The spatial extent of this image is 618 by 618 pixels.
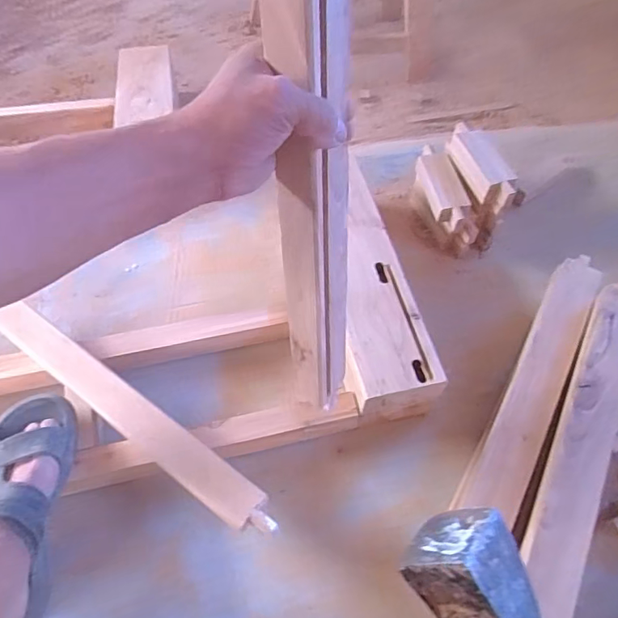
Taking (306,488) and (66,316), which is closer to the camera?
(306,488)

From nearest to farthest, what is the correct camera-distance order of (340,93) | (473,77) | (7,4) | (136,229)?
(136,229), (340,93), (473,77), (7,4)

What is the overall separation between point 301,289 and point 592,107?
1133 mm

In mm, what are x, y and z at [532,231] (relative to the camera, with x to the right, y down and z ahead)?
(418, -144, 961)

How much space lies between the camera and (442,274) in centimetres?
93.3

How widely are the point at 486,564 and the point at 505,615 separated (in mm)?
22

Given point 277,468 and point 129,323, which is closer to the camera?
point 277,468

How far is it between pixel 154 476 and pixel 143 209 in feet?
1.631

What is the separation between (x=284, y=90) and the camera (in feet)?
1.043

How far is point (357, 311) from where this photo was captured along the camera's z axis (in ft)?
2.426

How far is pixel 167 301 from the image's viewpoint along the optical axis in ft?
2.879

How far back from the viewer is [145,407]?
673mm

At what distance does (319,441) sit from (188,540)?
0.726 feet

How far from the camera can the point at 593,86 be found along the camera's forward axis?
4.237 feet

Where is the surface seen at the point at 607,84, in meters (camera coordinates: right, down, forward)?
(0.743, -0.560, 1.281)

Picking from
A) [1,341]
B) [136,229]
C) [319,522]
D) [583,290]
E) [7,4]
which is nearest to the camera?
[136,229]

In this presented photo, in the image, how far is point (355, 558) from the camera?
0.661 metres

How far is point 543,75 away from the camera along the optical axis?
134.8cm

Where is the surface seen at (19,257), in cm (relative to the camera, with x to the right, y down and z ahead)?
(-15.3, -2.7, 27.1)

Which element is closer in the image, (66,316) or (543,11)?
(66,316)

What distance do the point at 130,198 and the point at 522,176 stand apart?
92.1 cm

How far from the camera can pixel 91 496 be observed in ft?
2.276

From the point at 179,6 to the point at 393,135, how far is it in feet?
2.728
